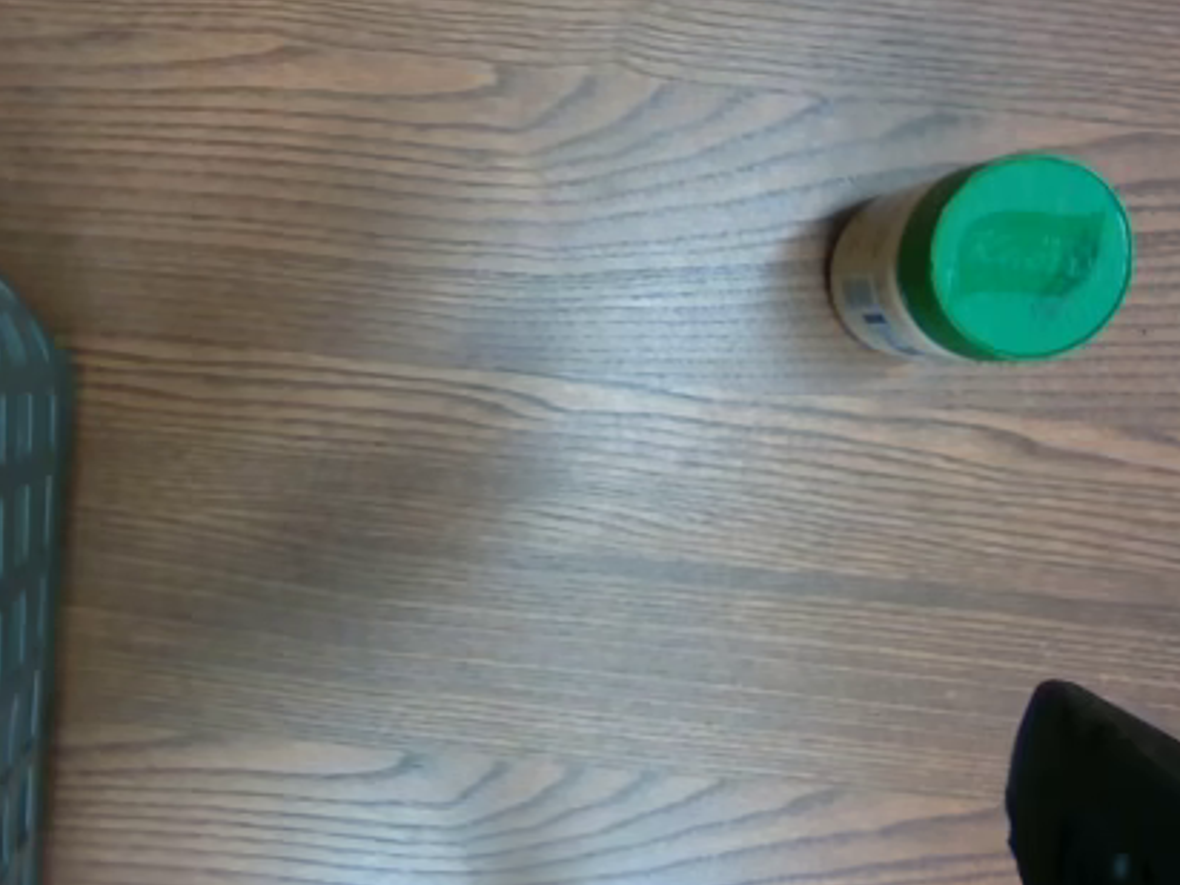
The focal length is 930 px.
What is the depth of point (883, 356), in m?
0.380
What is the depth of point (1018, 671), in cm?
39.0
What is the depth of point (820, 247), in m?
0.376
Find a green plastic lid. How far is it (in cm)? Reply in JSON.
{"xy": [1018, 244], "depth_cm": 29.3}
